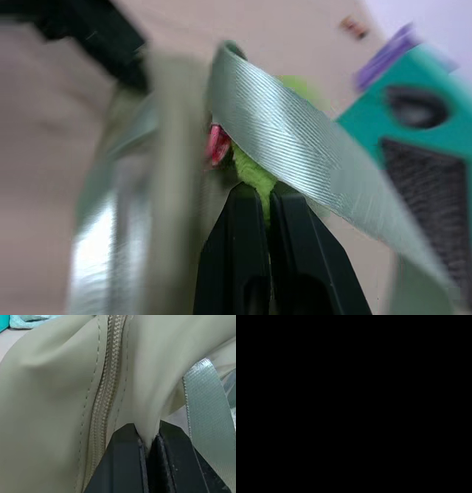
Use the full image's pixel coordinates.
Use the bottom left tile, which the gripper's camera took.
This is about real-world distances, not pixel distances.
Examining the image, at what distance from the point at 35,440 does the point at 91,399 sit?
29 millimetres

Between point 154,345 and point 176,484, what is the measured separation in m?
0.052

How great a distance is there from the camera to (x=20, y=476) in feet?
0.388

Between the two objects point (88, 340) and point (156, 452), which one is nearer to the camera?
point (156, 452)

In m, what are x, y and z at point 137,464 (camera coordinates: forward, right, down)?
(0.070, 0.005, 0.015)

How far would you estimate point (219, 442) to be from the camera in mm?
114

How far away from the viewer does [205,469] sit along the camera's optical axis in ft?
0.224

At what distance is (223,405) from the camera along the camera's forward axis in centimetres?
11.2

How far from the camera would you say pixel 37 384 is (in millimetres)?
109

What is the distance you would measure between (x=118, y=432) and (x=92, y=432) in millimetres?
21

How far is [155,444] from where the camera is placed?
0.085 m

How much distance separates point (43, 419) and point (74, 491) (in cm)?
3.4

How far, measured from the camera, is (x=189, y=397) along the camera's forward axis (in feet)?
0.345

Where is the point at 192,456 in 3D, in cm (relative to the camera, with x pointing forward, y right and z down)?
(7.2, 1.9, 1.4)

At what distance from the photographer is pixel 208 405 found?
109mm

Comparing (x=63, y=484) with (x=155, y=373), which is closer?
(x=155, y=373)
